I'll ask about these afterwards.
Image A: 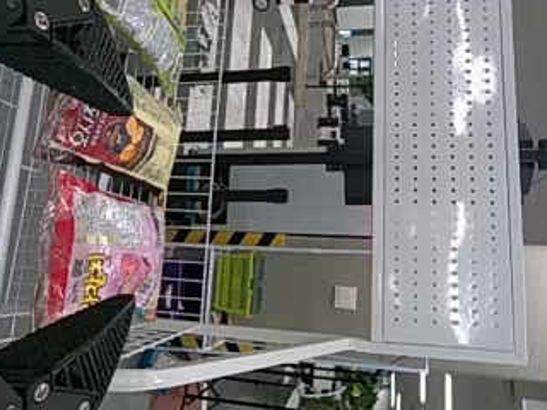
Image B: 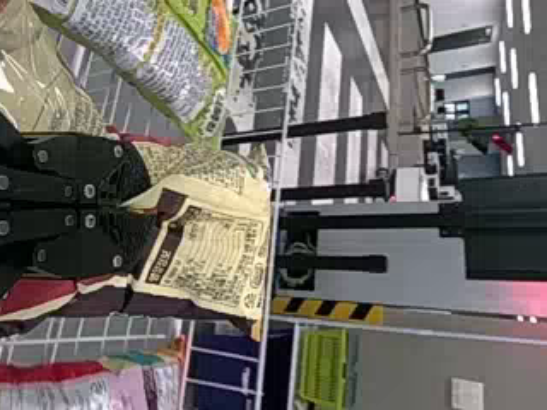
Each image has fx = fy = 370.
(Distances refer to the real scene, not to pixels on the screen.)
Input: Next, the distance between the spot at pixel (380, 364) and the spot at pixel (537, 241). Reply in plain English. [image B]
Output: Roughly 3.3 ft in a straight line.
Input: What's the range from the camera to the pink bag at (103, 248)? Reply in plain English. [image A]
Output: I'd estimate 1.3 ft.
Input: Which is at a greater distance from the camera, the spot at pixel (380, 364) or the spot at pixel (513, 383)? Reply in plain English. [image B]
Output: The spot at pixel (380, 364) is farther.
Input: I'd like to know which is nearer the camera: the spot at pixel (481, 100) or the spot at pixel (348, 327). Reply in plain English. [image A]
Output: It's the spot at pixel (481, 100).
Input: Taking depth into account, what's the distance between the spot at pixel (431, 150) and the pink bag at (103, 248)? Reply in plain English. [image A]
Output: They're about 1.5 ft apart.
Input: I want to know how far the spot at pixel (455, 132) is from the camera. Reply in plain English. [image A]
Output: I'd say 1.9 ft.
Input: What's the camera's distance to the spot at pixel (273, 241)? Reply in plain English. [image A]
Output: The spot at pixel (273, 241) sits about 7.4 ft away.
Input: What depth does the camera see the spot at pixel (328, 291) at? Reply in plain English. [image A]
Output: I'd say 7.0 ft.
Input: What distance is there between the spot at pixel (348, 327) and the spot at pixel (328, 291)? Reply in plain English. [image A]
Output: Around 0.7 ft.
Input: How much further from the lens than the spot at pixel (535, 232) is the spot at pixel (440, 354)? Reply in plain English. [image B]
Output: Roughly 2.0 ft farther from the camera.
